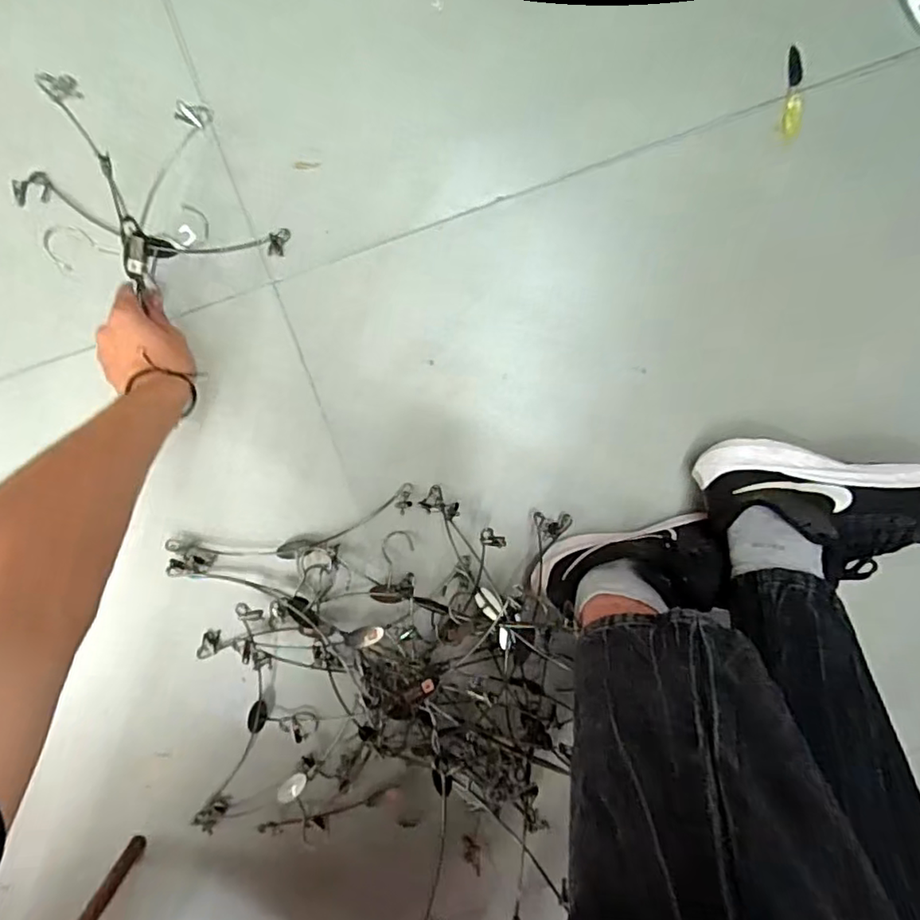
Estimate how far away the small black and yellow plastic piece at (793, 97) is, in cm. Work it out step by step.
Endpoints: (798, 46), (788, 139)
Physical size ≈ 10.5 cm
Size in the image = sqrt((798 - 788)^2 + (139 - 46)^2) = 94 px
Focal length ≈ 580 px
Distance = focal length * physical size / size in the image = 580 * 10.5 / 94 = 64.8 cm
